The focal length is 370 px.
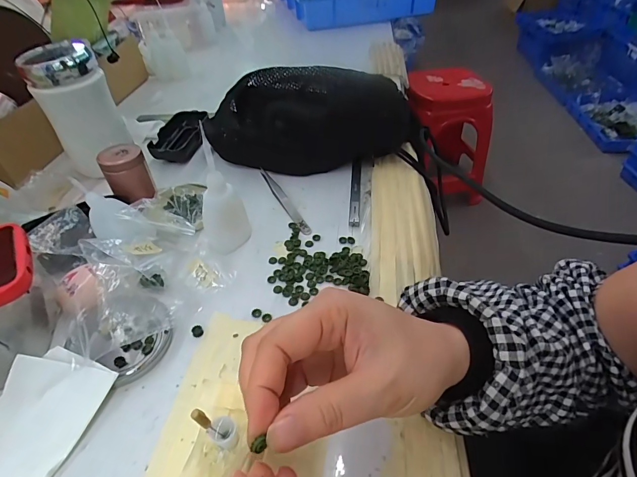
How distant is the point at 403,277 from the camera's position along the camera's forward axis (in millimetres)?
336

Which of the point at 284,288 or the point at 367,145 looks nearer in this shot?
the point at 284,288

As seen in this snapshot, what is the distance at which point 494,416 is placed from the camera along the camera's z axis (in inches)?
8.36

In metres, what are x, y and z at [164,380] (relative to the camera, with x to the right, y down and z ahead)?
(-0.114, 0.106, 0.276)

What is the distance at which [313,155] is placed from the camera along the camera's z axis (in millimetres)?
436

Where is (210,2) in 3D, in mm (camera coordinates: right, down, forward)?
(-271, -593, 932)

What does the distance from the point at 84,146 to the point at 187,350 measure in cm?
30.6

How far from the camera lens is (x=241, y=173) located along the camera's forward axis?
1.555 feet

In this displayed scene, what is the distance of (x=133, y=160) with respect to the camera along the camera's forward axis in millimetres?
390

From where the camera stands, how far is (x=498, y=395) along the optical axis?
0.211 m

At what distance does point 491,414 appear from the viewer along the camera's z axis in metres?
0.212

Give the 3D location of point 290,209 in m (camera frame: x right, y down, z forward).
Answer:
(-0.031, -0.033, 0.412)

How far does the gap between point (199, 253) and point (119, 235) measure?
7.6 centimetres

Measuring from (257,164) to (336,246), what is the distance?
0.168 metres

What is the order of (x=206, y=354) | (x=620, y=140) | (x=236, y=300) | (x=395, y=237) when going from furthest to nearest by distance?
(x=620, y=140)
(x=395, y=237)
(x=236, y=300)
(x=206, y=354)

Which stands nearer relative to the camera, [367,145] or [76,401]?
[76,401]

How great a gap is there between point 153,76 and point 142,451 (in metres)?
0.703

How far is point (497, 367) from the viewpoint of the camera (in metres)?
0.221

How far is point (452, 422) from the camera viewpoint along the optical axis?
0.226 metres

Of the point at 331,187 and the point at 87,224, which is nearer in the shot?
the point at 87,224

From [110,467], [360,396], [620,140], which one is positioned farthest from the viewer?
[620,140]

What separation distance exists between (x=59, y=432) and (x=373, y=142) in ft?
1.316

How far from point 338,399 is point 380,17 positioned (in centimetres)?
101.3
